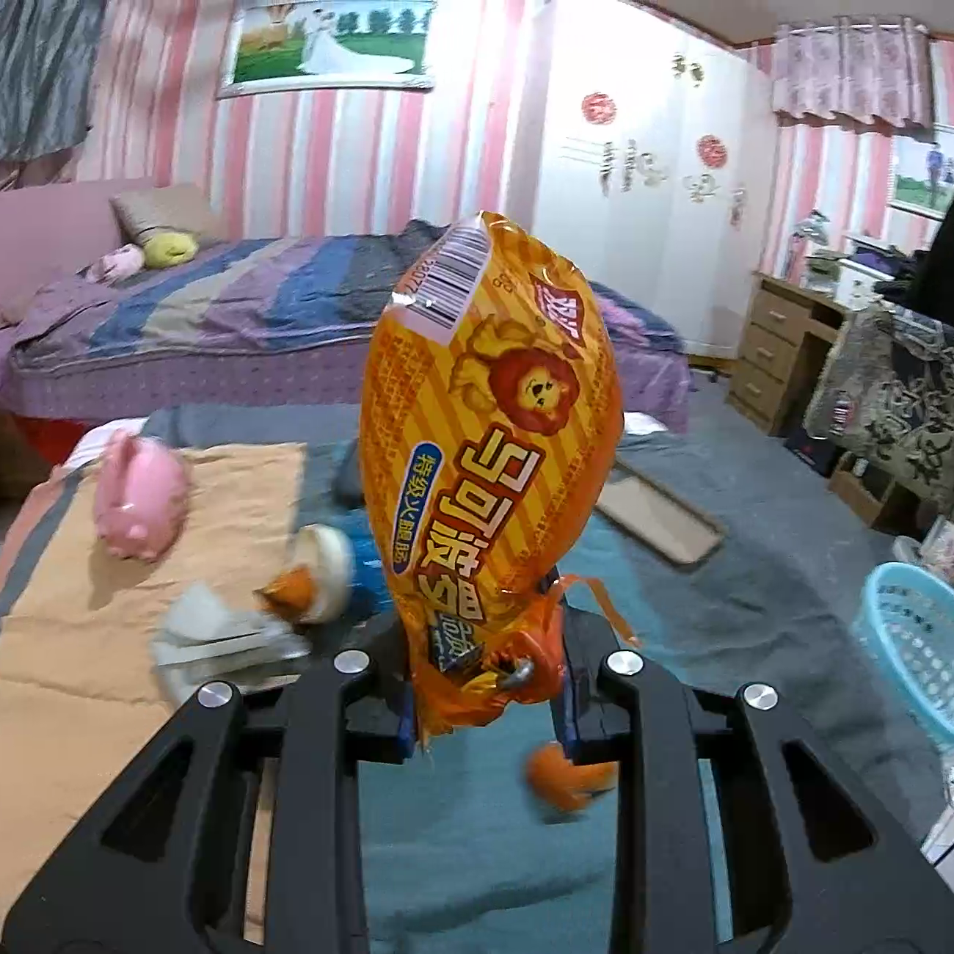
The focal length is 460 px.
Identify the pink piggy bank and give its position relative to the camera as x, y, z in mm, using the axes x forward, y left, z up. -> (246, 236, -13)
